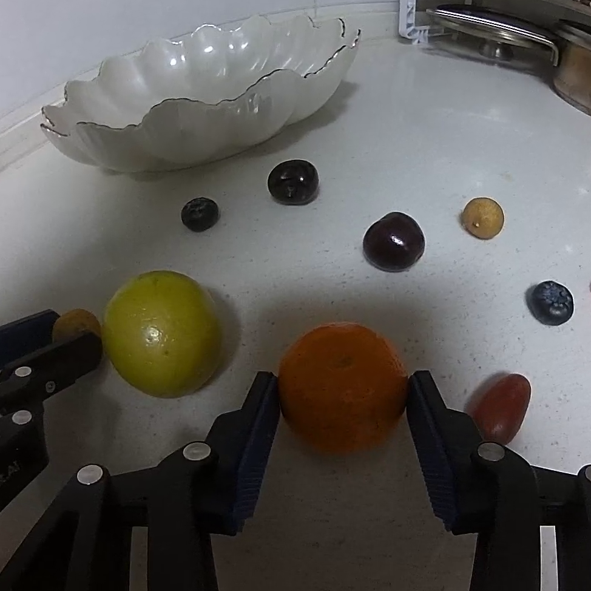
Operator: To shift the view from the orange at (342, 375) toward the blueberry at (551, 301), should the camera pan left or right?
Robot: right
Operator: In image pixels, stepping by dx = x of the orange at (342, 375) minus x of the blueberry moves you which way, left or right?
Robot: left
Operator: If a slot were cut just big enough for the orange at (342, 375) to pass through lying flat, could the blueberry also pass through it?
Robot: yes
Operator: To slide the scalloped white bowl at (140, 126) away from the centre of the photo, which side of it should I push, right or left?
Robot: right
